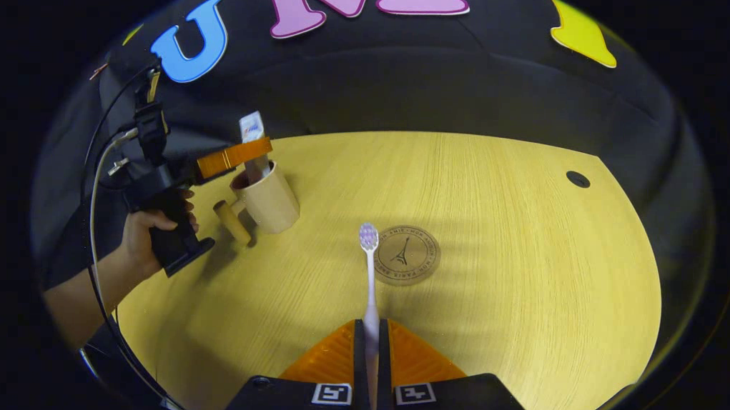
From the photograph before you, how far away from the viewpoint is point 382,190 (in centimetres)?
37.0

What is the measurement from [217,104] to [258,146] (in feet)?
1.418

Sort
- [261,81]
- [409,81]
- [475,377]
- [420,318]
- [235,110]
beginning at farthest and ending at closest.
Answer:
1. [235,110]
2. [261,81]
3. [409,81]
4. [420,318]
5. [475,377]

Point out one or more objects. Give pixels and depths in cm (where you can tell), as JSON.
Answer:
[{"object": "white toothbrush", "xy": [370, 274]}, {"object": "cup", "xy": [275, 203], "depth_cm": 31.0}, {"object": "toothpaste tube", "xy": [252, 127], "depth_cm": 28.4}, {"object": "round brown coaster", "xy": [407, 254], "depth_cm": 26.3}, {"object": "yellow wooden table", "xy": [511, 281], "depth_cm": 20.4}]

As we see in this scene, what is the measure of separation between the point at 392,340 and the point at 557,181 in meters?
0.417

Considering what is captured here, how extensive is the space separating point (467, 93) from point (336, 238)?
15.06 inches

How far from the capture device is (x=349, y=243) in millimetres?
296

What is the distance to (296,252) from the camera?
0.300 m

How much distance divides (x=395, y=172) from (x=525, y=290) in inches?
11.71

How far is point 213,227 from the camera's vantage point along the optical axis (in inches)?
15.15

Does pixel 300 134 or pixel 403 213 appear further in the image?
pixel 300 134

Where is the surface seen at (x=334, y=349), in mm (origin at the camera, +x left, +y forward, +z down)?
(15, 94, 83)

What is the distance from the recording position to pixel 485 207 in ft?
0.981

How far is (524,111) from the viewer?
33.9 centimetres

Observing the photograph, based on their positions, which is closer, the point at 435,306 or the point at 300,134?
the point at 435,306

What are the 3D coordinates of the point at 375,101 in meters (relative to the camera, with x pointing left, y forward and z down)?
(-0.023, 0.442, -0.249)

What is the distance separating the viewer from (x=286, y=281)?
0.868 feet

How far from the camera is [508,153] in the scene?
39.3 cm
